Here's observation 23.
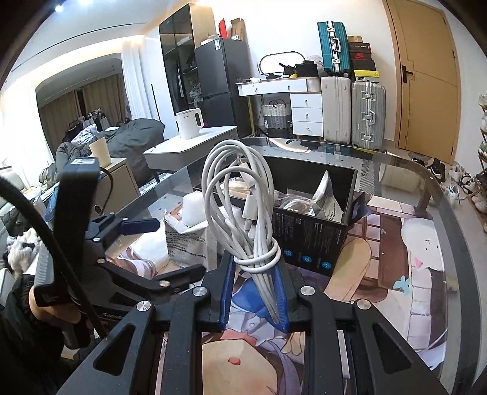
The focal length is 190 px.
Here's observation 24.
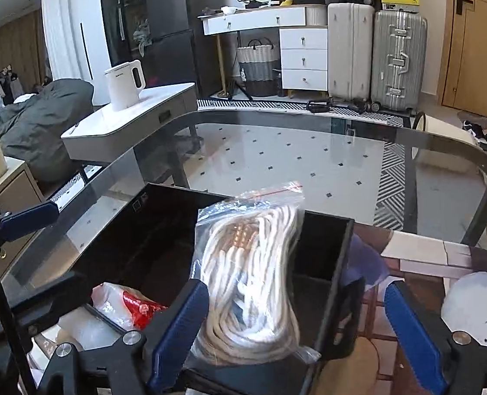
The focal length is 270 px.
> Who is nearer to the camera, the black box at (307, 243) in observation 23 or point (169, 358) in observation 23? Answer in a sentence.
Of point (169, 358) in observation 23 and the black box at (307, 243) in observation 23, the one nearer the lens is point (169, 358) in observation 23.
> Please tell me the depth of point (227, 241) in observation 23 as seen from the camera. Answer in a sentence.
The scene depth at point (227, 241) in observation 23 is 0.110 meters.
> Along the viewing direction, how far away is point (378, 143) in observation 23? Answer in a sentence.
The estimated depth of point (378, 143) in observation 23 from the camera is 1.431 meters.
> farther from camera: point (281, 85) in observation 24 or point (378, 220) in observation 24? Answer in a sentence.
Of the two, point (281, 85) in observation 24 and point (378, 220) in observation 24, the farther is point (281, 85) in observation 24.
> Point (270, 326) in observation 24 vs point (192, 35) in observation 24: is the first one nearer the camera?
Yes
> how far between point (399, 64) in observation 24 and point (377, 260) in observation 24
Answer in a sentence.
The Euclidean distance from point (399, 64) in observation 24 to point (377, 260) in observation 24 measures 1.638 meters.
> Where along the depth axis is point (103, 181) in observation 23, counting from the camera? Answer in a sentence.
Point (103, 181) in observation 23 has a depth from the camera of 0.562 meters.
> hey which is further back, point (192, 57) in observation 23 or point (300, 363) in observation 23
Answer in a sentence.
Of the pair point (192, 57) in observation 23 and point (300, 363) in observation 23, the one farther out is point (192, 57) in observation 23.
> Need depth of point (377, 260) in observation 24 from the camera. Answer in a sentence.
The camera is separated from point (377, 260) in observation 24 by 0.211 meters.
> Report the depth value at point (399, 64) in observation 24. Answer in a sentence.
The range from the camera to point (399, 64) in observation 24 is 1.308 meters.
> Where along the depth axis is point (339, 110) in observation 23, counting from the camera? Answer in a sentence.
The z-distance from the camera to point (339, 110) in observation 23 is 1.478 meters.
